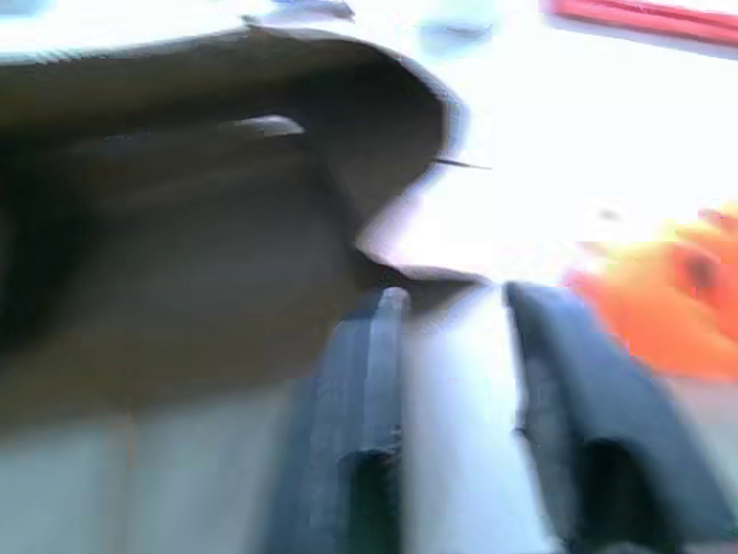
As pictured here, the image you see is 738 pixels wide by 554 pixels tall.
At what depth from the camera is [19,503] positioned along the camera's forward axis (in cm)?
17.7

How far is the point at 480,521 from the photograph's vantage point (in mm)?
172

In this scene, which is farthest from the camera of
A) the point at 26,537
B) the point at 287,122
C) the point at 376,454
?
the point at 287,122

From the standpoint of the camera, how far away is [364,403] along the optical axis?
6.7cm

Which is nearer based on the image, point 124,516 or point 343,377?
point 343,377

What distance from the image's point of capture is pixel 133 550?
0.167m

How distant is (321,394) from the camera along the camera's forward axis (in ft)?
0.226

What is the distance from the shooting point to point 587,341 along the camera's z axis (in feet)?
0.239

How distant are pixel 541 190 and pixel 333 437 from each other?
22.3 cm

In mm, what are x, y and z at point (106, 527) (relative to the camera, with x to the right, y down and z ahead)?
(-78, 75, 172)

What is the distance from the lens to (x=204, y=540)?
0.555ft

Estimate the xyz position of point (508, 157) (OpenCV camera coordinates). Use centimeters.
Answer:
(7.0, -6.0, 27.7)

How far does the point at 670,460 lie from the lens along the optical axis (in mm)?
59

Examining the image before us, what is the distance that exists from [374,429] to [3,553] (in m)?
0.163

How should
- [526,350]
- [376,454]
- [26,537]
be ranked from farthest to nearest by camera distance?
[26,537] > [526,350] > [376,454]

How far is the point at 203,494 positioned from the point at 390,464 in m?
0.136

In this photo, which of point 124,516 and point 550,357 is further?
point 124,516

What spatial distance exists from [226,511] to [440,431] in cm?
7.2

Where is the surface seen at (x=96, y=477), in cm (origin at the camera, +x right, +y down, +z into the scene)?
(-8.6, 6.3, 18.1)

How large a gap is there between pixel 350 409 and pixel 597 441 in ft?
0.092

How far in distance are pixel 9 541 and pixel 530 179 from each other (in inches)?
9.51

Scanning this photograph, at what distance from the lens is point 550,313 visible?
0.257 ft
